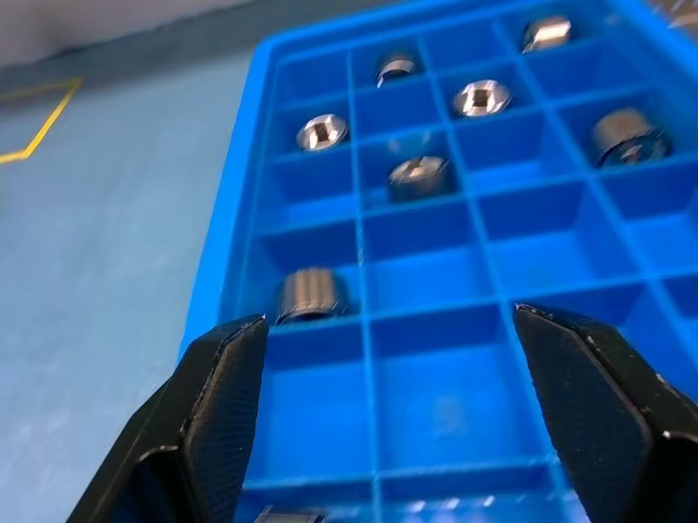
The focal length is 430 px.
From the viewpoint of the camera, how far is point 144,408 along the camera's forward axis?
6.6 cm

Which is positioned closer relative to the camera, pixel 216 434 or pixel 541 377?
pixel 216 434

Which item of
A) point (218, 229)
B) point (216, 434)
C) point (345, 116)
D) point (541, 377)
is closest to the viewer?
point (216, 434)

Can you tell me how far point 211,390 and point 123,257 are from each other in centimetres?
30.1

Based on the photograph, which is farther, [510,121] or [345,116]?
[345,116]

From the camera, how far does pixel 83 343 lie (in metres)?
0.288

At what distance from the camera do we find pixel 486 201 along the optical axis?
20.0 cm

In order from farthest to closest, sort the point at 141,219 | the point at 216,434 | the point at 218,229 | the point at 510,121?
the point at 141,219
the point at 510,121
the point at 218,229
the point at 216,434

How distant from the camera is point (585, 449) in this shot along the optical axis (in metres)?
0.075

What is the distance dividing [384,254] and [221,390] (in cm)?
16.0

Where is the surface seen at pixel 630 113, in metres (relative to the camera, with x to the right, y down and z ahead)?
(0.136, -0.073, 0.207)

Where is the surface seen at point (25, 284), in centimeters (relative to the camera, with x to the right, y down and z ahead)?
(-25.3, 1.7, 33.4)

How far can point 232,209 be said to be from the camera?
7.56 inches

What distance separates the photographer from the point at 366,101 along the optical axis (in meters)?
0.267

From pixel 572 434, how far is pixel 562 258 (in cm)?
14.4

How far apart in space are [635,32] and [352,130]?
151mm

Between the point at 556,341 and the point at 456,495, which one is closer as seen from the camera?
the point at 556,341

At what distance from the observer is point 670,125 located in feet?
0.640

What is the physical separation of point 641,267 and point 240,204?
0.163 metres

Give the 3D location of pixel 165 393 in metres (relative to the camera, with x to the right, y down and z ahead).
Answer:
(-0.029, 0.020, 0.067)

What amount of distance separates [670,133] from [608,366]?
0.593 ft

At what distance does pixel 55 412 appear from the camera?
26.0 centimetres

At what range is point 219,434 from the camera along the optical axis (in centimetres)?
7.1
